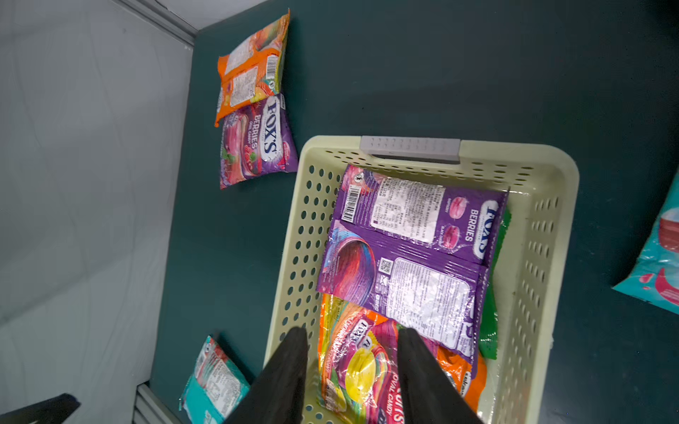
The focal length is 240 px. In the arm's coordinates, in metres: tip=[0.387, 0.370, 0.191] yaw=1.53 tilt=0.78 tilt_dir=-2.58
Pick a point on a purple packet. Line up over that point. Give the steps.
Purple packet: pixel (404, 256)
Spot straight below the gripper: (421, 292)
Error right in the picture ≈ -0.014 m
Error up in the picture ≈ 0.027 m
Picture right, in the arm's axes = (cos(yaw), sin(yaw)) = (cos(1.53), sin(1.53)) = (0.041, 0.999)
Picture up, in the arm's axes = (-sin(yaw), cos(yaw)) = (-0.999, 0.041)
Move = error right * picture right + error up * picture up = -0.014 * (0.041, 0.999) + 0.027 * (-0.999, 0.041) = (-0.028, -0.013) m
Goal = tip + move = (0.387, 0.370) + (-0.028, -0.013) = (0.359, 0.357) m
Distance to move = sqrt((-0.028)^2 + (-0.013)^2) = 0.031 m
Lined up to begin with (within 0.02 m)? 0.031 >= 0.02, so no
